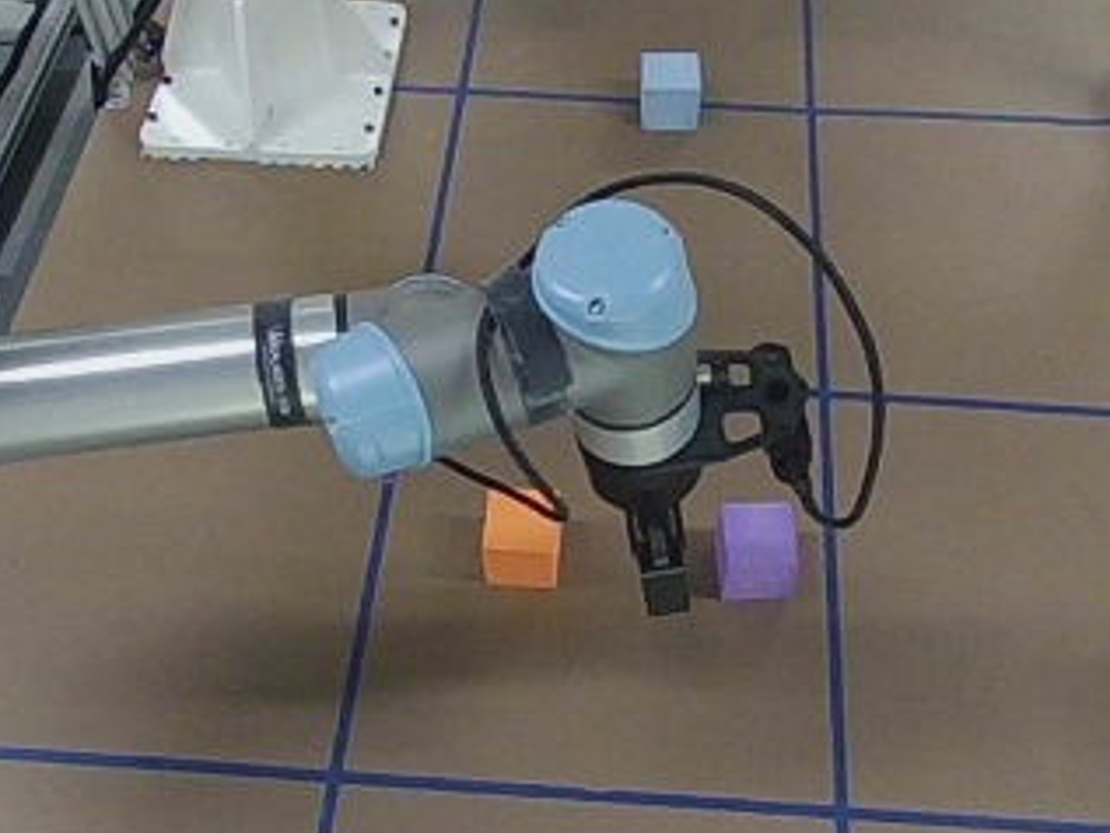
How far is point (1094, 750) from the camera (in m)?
1.033
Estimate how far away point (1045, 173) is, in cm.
140.4
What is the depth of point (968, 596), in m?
1.113
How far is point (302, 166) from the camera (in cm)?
140.2
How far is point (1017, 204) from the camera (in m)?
1.379
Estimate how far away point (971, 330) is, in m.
1.280
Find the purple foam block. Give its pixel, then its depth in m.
(758, 540), 1.073 m
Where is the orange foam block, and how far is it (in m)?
(519, 544), 1.070 m
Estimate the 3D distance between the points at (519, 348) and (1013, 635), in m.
0.644
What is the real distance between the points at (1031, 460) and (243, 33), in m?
0.896
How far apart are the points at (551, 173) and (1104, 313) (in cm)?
58.9
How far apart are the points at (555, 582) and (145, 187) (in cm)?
65.5
